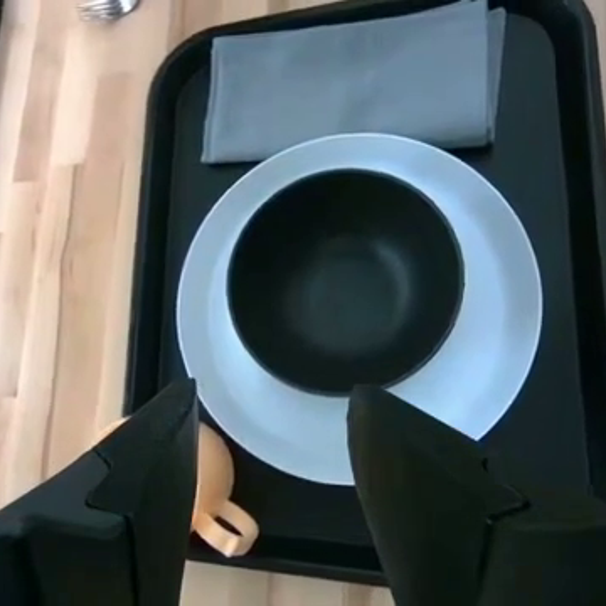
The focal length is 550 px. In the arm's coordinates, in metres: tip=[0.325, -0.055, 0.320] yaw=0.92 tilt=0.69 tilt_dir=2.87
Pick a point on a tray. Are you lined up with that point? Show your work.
Tray: pixel (564, 431)
Where the gripper would land if lowered straight down: (367, 450)
Error right in the image ≈ 0.138 m
Error up in the image ≈ 0.011 m
Image right, in the arm's axes = (cos(yaw), sin(yaw)) = (cos(0.92), sin(0.92)) = (0.606, 0.796)
Image up, in the arm's axes = (-sin(yaw), cos(yaw)) = (-0.796, 0.606)
Move = error right × image right + error up × image up = 0.138 × (0.606, 0.796) + 0.011 × (-0.796, 0.606) = (0.075, 0.117) m
Target = tip + move = (0.325, -0.055) + (0.075, 0.117) = (0.400, 0.062) m
Length of the move = √(0.075² + 0.117²) = 0.139 m
Lined up (within 0.02 m)? 0.139 ≥ 0.02, so no
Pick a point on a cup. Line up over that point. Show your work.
Cup: pixel (239, 524)
Where the gripper would land if lowered straight down: (367, 450)
Error right in the image ≈ -0.095 m
Error up in the image ≈ -0.053 m
Image right, in the arm's axes = (cos(yaw), sin(yaw)) = (cos(0.92), sin(0.92)) = (0.606, 0.796)
Image up, in the arm's axes = (-sin(yaw), cos(yaw)) = (-0.796, 0.606)
Move = error right × image right + error up × image up = -0.095 × (0.606, 0.796) + (-0.053) × (-0.796, 0.606) = (-0.015, -0.108) m
Target = tip + move = (0.325, -0.055) + (-0.015, -0.108) = (0.310, -0.163) m
Length of the move = √((-0.015)² + (-0.108)²) = 0.109 m
Lined up before the move (within 0.02 m)? 0.109 ≥ 0.02, so no
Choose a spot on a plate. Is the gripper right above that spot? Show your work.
Plate: pixel (283, 421)
Where the gripper would land if lowered straight down: (367, 450)
Error right in the image ≈ -0.063 m
Error up in the image ≈ 0.023 m
Image right, in the arm's axes = (cos(yaw), sin(yaw)) = (cos(0.92), sin(0.92)) = (0.606, 0.796)
Image up, in the arm's axes = (-sin(yaw), cos(yaw)) = (-0.796, 0.606)
Move = error right × image right + error up × image up = -0.063 × (0.606, 0.796) + 0.023 × (-0.796, 0.606) = (-0.056, -0.036) m
Target = tip + move = (0.325, -0.055) + (-0.056, -0.036) = (0.269, -0.091) m
Length of the move = √((-0.056)² + (-0.036)²) = 0.067 m
Lined up (within 0.02 m)? 0.067 ≥ 0.02, so no
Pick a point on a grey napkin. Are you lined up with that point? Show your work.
Grey napkin: pixel (396, 74)
Where the gripper would land if lowered straight down: (367, 450)
Error right in the image ≈ 0.050 m
Error up in the image ≈ 0.304 m
Image right, in the arm's axes = (cos(yaw), sin(yaw)) = (cos(0.92), sin(0.92)) = (0.606, 0.796)
Image up, in the arm's axes = (-sin(yaw), cos(yaw)) = (-0.796, 0.606)
Move = error right × image right + error up × image up = 0.050 × (0.606, 0.796) + 0.304 × (-0.796, 0.606) = (-0.212, 0.224) m
Target = tip + move = (0.325, -0.055) + (-0.212, 0.224) = (0.113, 0.169) m
Length of the move = √((-0.212)² + 0.224²) = 0.308 m
Lined up (within 0.02 m)? 0.308 ≥ 0.02, so no
